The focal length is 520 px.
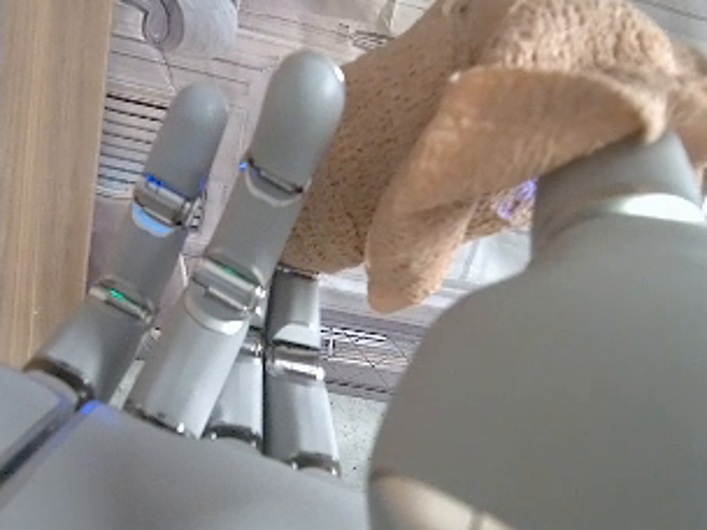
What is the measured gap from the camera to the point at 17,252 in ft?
1.32

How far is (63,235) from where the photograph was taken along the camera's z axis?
1.677ft

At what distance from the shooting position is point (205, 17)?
0.57 meters

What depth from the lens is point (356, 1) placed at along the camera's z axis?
1.931 ft

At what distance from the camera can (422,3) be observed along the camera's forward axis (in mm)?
592

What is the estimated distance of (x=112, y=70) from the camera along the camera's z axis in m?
0.57

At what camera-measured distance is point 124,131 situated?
601 millimetres

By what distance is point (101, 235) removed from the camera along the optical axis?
63.0cm

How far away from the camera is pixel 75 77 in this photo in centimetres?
46.2
